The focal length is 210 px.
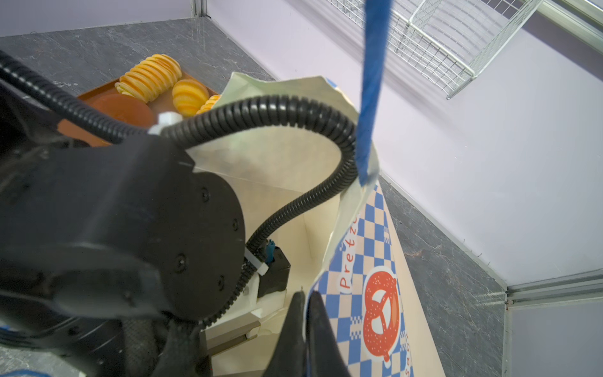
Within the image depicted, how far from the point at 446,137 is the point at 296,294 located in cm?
51.9

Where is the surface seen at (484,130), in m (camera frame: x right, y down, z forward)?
(0.364, -0.109, 0.419)

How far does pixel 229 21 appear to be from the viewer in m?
0.67

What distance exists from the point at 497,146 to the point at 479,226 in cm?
19.8

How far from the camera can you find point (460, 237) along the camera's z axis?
560 mm

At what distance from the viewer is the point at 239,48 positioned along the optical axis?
648 mm

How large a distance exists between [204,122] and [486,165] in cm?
56.5

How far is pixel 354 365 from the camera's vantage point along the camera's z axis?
113mm

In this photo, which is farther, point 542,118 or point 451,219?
point 451,219

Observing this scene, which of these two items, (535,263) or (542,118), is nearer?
(542,118)

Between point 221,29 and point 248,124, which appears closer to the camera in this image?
point 248,124

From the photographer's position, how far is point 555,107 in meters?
0.35

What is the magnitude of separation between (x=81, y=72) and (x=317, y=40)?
20.18 inches

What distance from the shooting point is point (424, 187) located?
551 mm

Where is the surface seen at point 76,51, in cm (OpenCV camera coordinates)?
(-47.9, -27.2, 45.6)

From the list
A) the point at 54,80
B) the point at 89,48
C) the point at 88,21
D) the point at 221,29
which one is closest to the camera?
the point at 54,80

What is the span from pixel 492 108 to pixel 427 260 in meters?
0.31

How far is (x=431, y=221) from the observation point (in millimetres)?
559

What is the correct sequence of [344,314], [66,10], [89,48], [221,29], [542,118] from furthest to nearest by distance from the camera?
[221,29] → [66,10] → [89,48] → [542,118] → [344,314]

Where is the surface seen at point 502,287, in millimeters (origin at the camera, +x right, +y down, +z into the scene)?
(498, 229, 531)

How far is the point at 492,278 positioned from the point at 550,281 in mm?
105

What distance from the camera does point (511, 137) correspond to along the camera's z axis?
0.40m

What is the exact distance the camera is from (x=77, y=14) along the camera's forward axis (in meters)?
0.52
